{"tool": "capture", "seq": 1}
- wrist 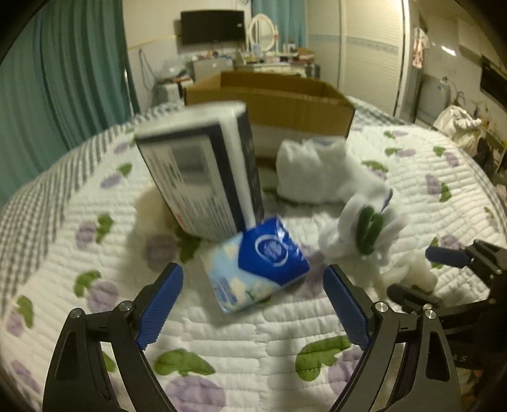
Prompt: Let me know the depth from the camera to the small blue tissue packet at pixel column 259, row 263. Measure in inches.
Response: 5.4

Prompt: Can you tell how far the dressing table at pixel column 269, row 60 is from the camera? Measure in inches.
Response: 64.8

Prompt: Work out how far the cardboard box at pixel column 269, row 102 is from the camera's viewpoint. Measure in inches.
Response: 7.6

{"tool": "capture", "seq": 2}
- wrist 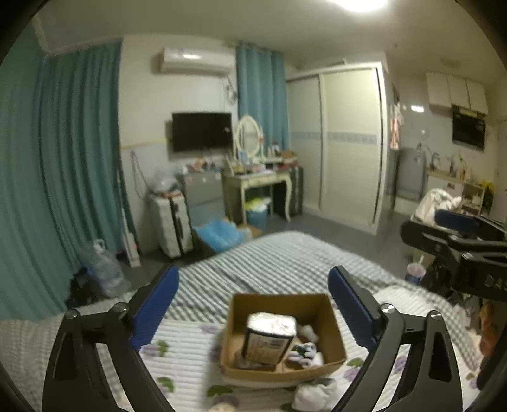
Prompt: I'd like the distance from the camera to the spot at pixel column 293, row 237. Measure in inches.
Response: 31.9

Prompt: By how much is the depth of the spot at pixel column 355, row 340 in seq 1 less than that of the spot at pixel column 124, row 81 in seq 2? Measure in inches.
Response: 49.4

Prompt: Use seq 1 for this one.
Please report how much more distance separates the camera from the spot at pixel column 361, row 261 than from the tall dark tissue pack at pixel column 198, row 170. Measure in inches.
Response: 1.2

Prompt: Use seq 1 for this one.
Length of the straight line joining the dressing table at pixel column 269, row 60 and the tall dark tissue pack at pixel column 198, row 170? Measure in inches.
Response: 88.5

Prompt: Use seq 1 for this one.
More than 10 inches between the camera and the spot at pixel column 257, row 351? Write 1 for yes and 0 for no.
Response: 0

